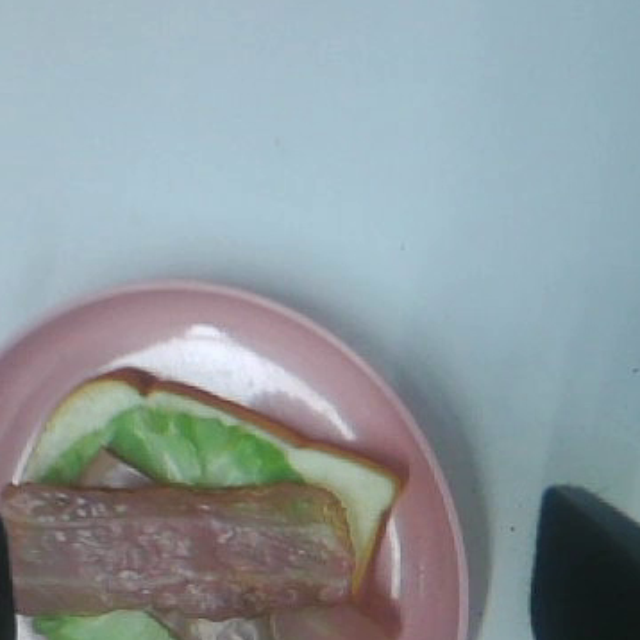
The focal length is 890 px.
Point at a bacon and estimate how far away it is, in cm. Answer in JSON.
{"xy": [238, 551], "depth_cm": 31.2}
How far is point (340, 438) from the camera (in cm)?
33.6
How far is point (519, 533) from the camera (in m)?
0.33
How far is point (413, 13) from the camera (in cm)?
34.5
